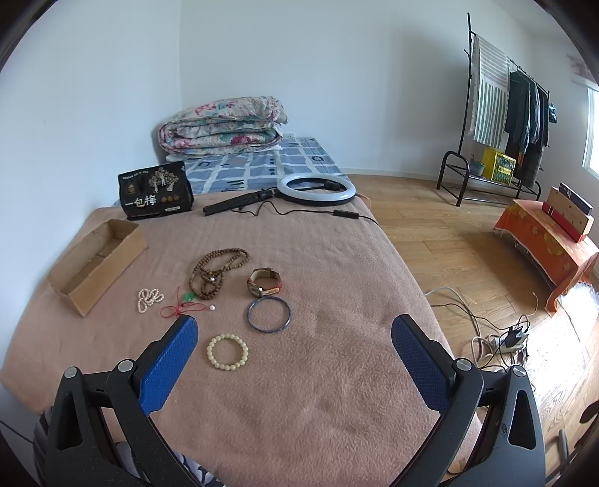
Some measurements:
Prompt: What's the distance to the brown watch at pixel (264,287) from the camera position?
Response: 15.7 in

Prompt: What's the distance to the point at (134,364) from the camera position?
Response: 2.5 in

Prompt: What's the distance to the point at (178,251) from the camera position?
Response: 18.8 in

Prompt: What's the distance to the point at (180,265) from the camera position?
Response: 17.5 in

